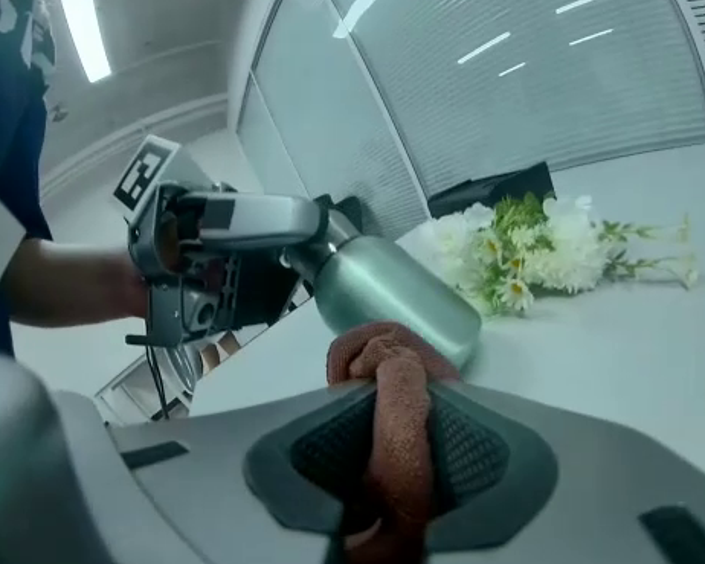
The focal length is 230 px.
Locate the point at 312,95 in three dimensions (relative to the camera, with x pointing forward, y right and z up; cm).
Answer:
(118.1, -29.5, 111.9)

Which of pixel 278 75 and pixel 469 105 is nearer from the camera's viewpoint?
pixel 469 105

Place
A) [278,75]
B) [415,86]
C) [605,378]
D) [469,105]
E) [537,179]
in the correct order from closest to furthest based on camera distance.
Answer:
[605,378] → [537,179] → [469,105] → [415,86] → [278,75]

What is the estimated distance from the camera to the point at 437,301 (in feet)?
0.424

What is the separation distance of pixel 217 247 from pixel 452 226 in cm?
17.5

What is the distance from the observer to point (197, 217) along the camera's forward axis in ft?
0.483

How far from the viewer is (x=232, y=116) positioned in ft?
7.575

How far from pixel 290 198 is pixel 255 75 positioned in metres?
2.318

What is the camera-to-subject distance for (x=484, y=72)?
494mm

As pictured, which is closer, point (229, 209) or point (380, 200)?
point (229, 209)

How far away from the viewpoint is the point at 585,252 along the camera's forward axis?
118 millimetres

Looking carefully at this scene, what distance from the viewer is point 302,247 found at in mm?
149

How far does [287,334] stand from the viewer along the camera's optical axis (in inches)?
16.00

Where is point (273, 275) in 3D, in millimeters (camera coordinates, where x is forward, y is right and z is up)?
(201, -68, 6)

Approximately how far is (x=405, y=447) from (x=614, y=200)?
418mm

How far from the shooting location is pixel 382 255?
13.7 centimetres

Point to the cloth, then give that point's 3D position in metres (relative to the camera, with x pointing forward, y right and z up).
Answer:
[386,365], at (0.102, 0.015, -0.038)

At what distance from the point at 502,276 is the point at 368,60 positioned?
1156 millimetres
